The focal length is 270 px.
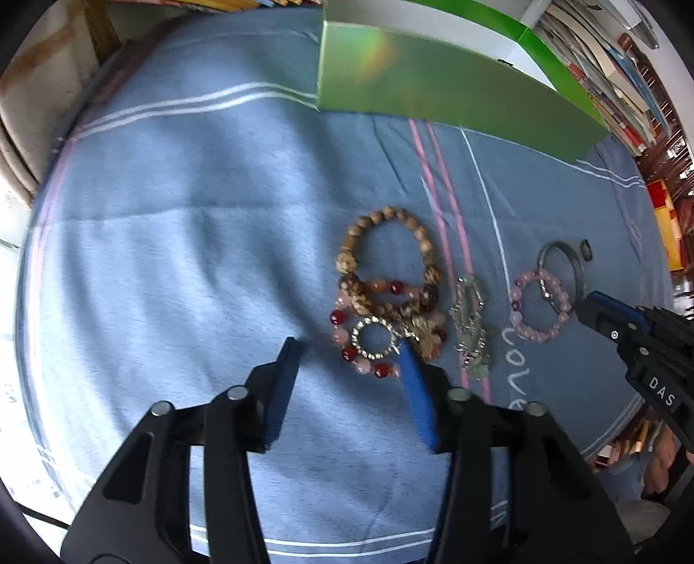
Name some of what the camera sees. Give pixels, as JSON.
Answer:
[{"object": "brown wooden bead bracelet", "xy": [386, 256]}, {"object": "pale green stone chain", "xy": [470, 325]}, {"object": "sparkly ring charm", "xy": [373, 343]}]

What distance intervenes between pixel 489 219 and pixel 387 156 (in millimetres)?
82

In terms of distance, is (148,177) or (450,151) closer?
(148,177)

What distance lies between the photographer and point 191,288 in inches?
5.02

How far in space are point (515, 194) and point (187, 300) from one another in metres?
0.238

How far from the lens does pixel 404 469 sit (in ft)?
0.393

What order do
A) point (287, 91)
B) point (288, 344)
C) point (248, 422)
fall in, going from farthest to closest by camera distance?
point (287, 91)
point (288, 344)
point (248, 422)

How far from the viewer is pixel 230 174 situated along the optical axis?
0.144 m

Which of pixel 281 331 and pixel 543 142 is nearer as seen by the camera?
pixel 281 331

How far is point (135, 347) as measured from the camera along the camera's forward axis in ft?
0.377

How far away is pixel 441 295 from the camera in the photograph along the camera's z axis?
0.481ft

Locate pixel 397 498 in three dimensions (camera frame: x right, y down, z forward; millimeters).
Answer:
(30, 131, 115)

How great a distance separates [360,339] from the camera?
0.134 meters

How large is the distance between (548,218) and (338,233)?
0.590 feet

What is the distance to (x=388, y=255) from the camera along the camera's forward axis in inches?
5.80

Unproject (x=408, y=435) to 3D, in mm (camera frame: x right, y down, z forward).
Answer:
(34, 88, 125)

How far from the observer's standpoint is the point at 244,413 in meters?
0.067

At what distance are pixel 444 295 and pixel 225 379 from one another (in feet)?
0.421
